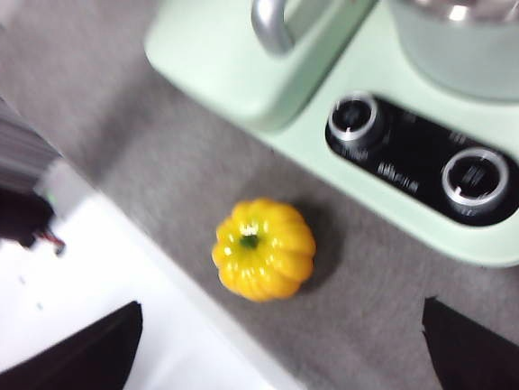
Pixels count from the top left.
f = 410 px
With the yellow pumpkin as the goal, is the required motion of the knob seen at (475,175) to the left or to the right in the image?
left
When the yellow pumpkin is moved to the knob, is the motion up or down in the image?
up
